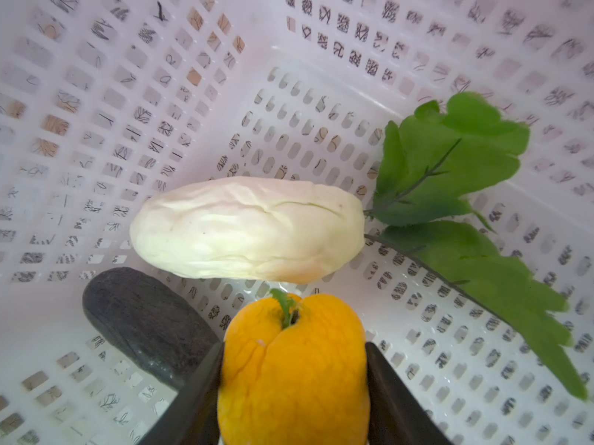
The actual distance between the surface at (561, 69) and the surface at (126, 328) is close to 22.4 cm.
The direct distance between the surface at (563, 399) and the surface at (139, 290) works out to 24.0 cm.
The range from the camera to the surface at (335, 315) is 8.9 cm.
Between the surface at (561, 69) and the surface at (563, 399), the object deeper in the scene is the surface at (563, 399).
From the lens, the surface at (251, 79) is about 16.3 cm away.
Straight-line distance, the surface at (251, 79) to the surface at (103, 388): 18.7 cm.
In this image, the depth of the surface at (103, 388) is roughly 13.2 cm.
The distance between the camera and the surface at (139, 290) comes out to 14.7 cm.
